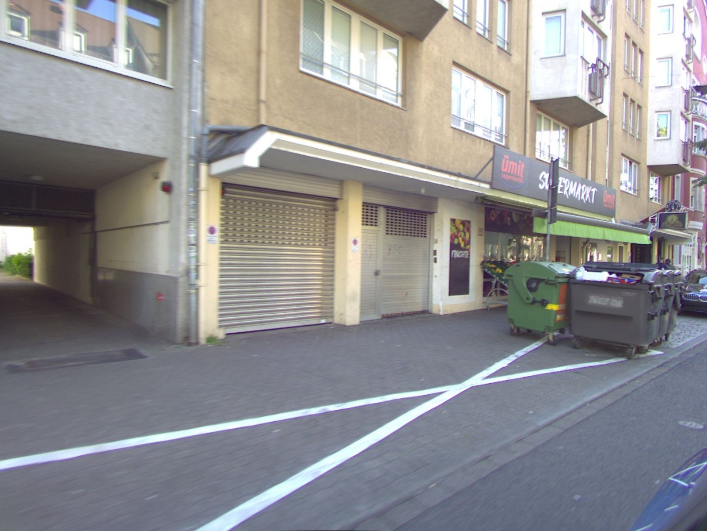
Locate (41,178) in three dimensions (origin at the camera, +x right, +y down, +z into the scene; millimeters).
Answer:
(-6550, -1750, 8861)

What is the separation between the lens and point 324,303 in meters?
9.37

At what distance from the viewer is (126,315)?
894 centimetres

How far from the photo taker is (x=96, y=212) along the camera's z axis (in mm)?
10668

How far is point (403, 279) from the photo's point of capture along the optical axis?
11104mm

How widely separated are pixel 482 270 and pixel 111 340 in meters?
9.78

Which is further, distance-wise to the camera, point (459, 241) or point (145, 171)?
point (459, 241)

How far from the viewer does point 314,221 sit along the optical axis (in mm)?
9116

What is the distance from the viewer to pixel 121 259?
9.29 m

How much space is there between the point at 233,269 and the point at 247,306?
738mm

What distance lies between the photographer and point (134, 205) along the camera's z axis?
841 centimetres

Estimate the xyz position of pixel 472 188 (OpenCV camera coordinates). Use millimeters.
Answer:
(2807, -1752, 10531)

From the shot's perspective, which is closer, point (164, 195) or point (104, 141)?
point (104, 141)

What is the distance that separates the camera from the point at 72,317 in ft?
29.0

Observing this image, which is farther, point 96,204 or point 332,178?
point 96,204

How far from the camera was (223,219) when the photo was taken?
7719mm

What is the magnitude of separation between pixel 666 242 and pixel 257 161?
91.5 ft

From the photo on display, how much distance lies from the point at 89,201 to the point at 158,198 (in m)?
4.63

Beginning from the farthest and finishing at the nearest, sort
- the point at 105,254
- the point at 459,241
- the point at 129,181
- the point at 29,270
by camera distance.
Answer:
the point at 29,270 → the point at 459,241 → the point at 105,254 → the point at 129,181

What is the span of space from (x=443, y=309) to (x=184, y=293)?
7.06 m

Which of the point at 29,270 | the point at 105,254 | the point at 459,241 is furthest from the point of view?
the point at 29,270

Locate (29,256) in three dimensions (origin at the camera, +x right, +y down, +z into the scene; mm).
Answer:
(-15580, -388, 20354)

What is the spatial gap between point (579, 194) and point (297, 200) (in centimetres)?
1006
